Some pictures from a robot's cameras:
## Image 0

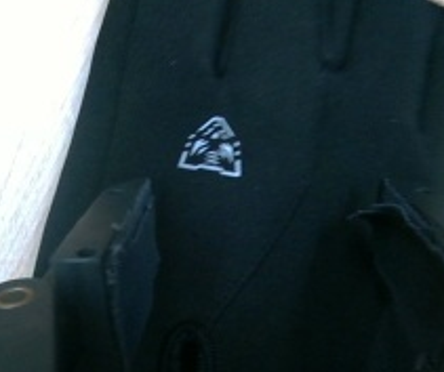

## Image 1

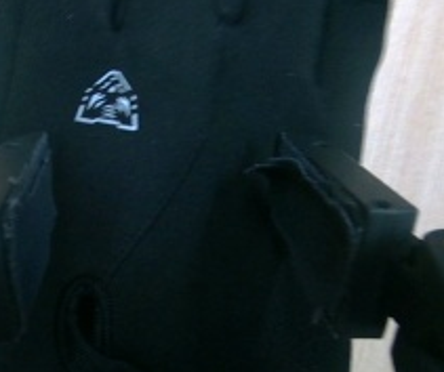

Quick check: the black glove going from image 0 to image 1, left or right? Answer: left
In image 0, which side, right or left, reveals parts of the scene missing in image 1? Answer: left
